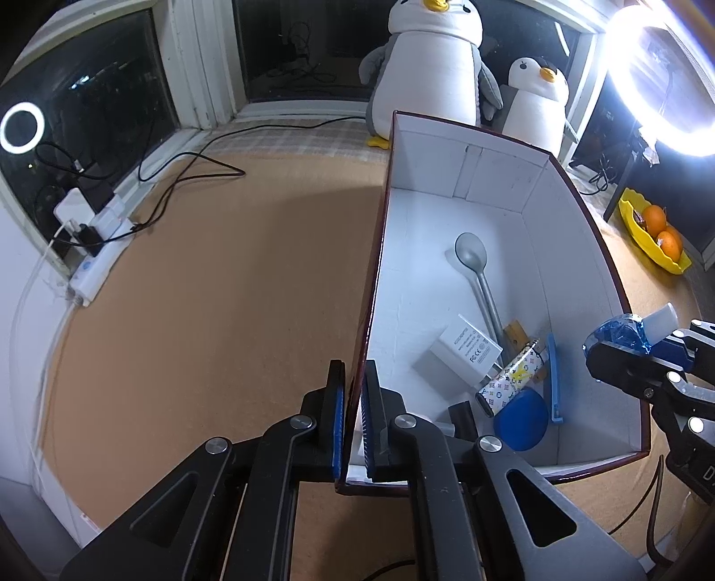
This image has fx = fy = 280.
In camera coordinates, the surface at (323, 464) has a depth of 6.7 centimetres.
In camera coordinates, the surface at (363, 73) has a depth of 31.6 centimetres.
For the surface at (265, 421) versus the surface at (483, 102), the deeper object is the surface at (483, 102).
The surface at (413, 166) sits 28.5 centimetres from the camera.
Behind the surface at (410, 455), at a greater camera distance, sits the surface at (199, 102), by 31.3 centimetres.
